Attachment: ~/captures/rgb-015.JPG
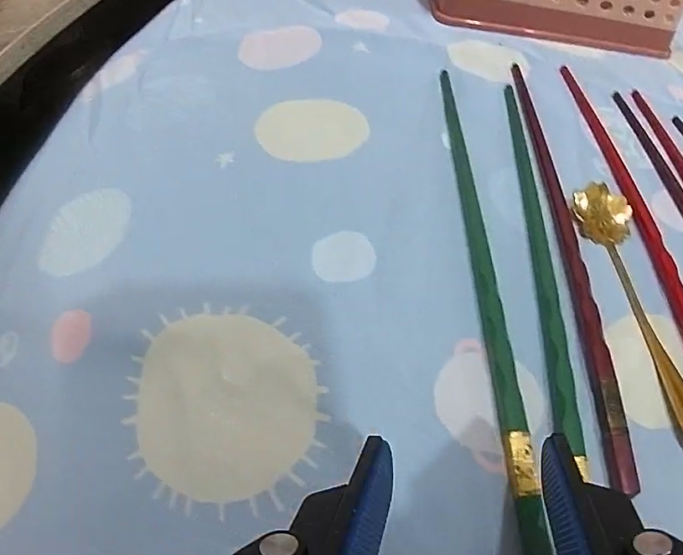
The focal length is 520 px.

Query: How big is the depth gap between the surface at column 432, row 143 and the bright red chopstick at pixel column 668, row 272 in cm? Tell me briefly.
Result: Looks like 5.4 cm.
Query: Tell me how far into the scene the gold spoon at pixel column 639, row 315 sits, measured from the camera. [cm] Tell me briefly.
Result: 16.5 cm.
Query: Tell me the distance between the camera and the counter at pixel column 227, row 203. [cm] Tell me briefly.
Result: The depth is 20.7 cm.
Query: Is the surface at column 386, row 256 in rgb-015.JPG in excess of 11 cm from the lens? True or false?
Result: true
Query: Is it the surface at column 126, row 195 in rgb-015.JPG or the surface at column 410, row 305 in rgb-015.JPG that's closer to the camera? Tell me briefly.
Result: Closer: the surface at column 410, row 305 in rgb-015.JPG
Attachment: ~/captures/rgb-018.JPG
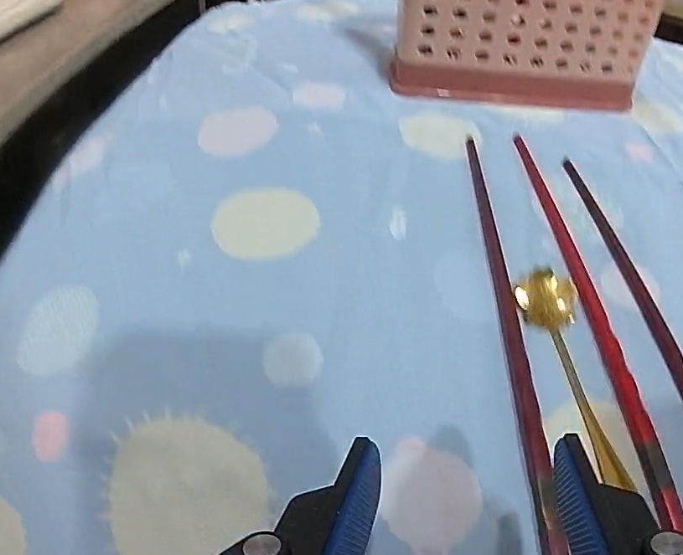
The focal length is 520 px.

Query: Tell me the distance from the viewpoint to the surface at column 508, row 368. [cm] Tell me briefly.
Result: Depth: 18.6 cm.
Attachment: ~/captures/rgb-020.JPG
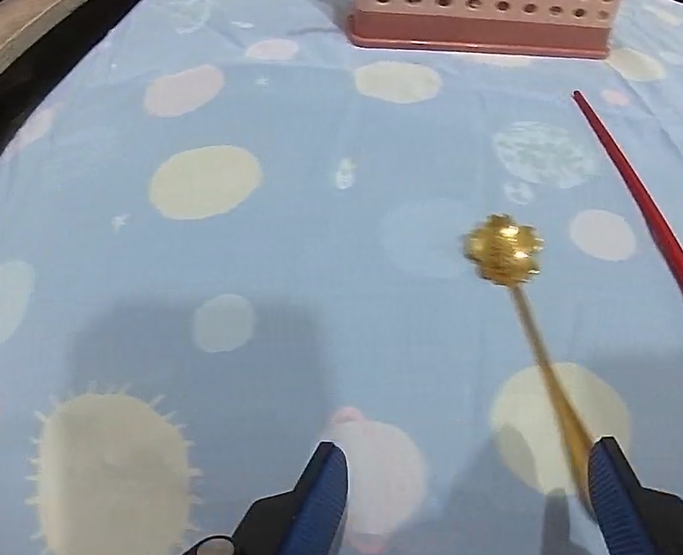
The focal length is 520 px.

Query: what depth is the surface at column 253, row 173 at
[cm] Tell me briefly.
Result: Depth: 22.7 cm.
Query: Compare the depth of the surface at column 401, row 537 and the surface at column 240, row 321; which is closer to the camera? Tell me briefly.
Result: The surface at column 401, row 537 is closest.
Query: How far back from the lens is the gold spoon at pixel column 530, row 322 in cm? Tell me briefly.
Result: Maybe 17.0 cm.
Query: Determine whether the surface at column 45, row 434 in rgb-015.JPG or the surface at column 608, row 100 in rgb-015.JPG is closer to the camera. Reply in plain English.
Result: The surface at column 45, row 434 in rgb-015.JPG, by the look of it.
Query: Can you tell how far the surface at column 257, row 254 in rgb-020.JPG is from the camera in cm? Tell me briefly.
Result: Around 19.7 cm.
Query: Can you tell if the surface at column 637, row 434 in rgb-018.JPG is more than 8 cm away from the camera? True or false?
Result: true
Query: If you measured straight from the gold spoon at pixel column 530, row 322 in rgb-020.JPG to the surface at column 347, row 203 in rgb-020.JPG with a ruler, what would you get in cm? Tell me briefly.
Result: About 8.9 cm.
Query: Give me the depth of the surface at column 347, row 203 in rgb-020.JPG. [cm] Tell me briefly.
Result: 21.1 cm from the camera.
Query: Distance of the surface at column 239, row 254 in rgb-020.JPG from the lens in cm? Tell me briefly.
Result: Depth: 19.8 cm.
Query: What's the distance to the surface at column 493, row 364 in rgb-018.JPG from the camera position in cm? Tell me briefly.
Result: 18.8 cm from the camera.
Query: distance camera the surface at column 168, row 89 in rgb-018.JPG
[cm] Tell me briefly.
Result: I'd estimate 35.5 cm.
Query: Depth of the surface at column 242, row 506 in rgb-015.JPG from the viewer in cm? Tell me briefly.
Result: 13.4 cm.
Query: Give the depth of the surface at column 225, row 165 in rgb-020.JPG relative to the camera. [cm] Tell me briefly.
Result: Around 23.3 cm.
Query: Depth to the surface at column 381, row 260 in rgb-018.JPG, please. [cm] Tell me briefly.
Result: That's 22.8 cm.
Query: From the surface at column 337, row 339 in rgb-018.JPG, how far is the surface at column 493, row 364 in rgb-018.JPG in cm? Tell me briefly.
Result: Around 6.1 cm, point to point.
